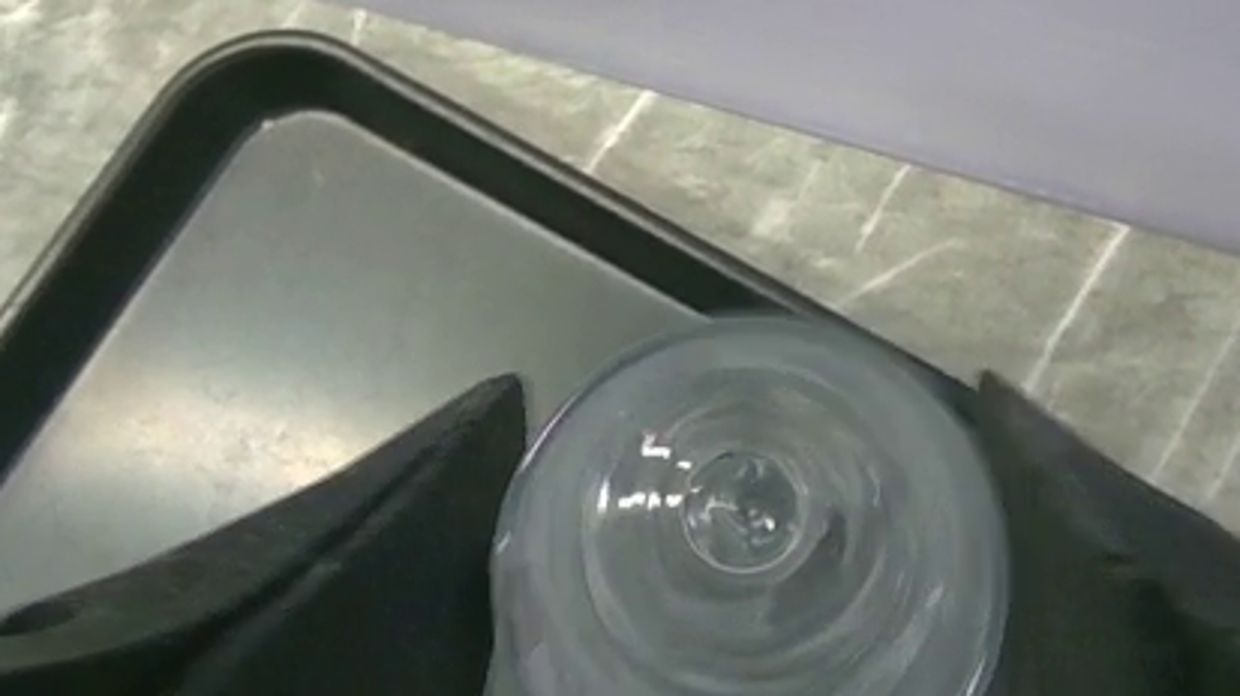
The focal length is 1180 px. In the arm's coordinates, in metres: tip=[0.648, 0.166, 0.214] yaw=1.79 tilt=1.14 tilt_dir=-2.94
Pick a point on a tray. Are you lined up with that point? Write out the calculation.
Tray: at (313, 250)
Spot straight below the gripper: (739, 504)
Error right in the picture ~ -0.126 m
Error up in the picture ~ 0.071 m
Picture right, in the arm's axes = (cos(yaw), sin(yaw)) = (cos(1.79), sin(1.79)) = (-0.217, 0.976)
Picture up, in the arm's axes = (-sin(yaw), cos(yaw)) = (-0.976, -0.217)
Move = error right * picture right + error up * picture up = -0.126 * (-0.217, 0.976) + 0.071 * (-0.976, -0.217) = (-0.042, -0.138) m
New position = tip + move = (0.648, 0.166) + (-0.042, -0.138) = (0.606, 0.028) m
Distance to move = sqrt((-0.042)**2 + (-0.138)**2) = 0.144 m
Lined up (within 0.02 m)? 0.144 >= 0.02, so no
